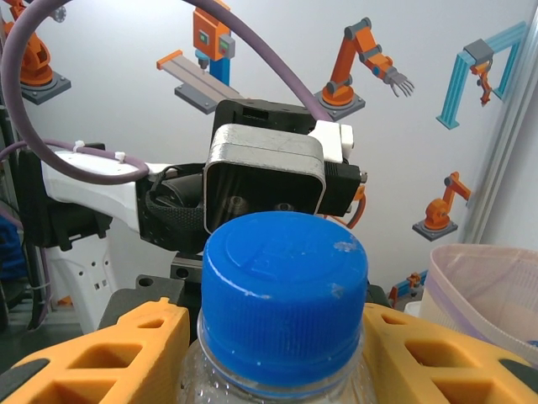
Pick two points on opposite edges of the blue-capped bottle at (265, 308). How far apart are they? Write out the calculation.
Real size ~ 3.4 cm
Endpoints: (202, 308), (362, 308)
Apparent size = 362 - 202 = 160 px
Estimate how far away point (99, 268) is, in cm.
43.7
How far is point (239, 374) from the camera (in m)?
0.066
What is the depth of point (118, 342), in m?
0.071
